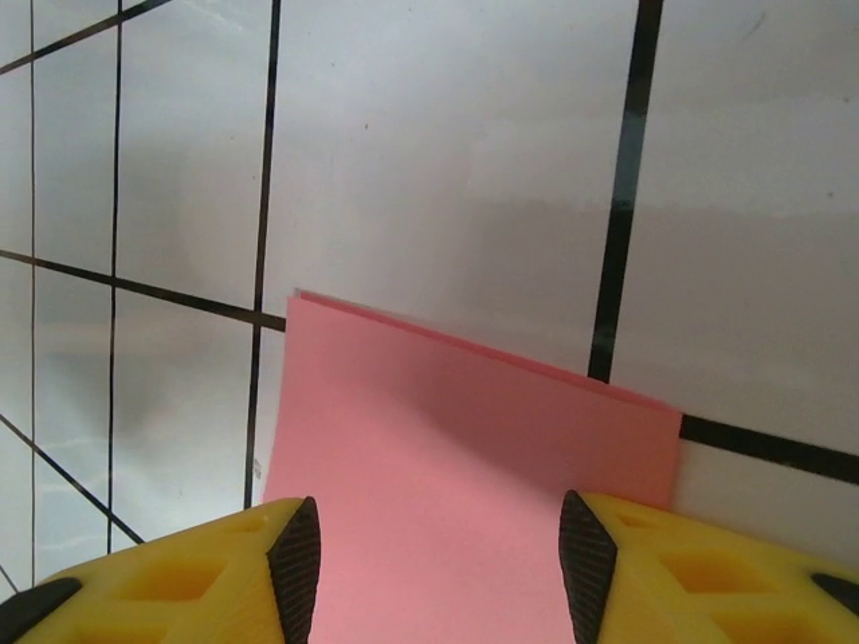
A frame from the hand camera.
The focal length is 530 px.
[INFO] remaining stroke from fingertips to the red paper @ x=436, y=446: 2.1 cm
